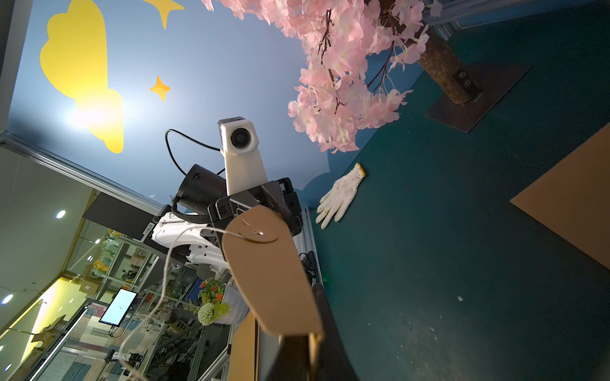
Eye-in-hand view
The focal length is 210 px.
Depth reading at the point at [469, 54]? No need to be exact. About 53 cm from the camera.
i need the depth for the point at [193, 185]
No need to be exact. I'd say 28 cm.
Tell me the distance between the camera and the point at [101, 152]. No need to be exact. Looks like 71 cm.
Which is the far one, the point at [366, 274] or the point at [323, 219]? The point at [323, 219] sits farther back.
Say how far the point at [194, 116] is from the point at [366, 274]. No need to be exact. My estimate is 67 cm.
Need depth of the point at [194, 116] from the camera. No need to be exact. Around 70 cm.
